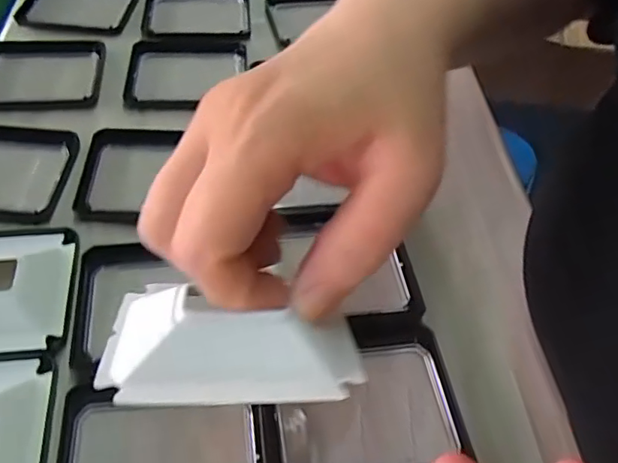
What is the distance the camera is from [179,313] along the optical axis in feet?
0.535

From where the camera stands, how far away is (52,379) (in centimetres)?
22.8

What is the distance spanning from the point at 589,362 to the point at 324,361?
3.50 inches

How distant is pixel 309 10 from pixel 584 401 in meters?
0.346

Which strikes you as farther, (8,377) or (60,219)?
(60,219)

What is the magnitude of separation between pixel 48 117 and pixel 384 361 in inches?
9.94

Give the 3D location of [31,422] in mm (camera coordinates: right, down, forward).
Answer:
(-111, 76, 214)

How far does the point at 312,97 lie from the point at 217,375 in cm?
8.3

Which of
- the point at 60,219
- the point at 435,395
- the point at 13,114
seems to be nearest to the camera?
the point at 435,395

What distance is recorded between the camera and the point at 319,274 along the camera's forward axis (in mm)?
166

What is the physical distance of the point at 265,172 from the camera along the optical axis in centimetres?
15.1

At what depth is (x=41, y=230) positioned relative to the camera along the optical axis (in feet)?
0.891

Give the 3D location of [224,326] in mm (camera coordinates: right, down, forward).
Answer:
(-25, 28, 162)

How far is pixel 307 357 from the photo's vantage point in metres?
0.162

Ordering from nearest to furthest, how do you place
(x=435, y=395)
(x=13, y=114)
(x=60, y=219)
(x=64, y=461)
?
1. (x=64, y=461)
2. (x=435, y=395)
3. (x=60, y=219)
4. (x=13, y=114)

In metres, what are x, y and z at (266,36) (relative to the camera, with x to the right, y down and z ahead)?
(-0.032, -0.144, 0.400)

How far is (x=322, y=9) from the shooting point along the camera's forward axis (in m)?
0.439

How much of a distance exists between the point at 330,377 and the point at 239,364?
0.086 feet

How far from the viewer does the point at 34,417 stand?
216 millimetres

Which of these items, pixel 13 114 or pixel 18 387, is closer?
pixel 18 387

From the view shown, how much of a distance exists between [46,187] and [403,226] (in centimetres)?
22.0

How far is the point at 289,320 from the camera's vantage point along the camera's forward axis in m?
0.165

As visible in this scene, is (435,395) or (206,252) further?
(435,395)
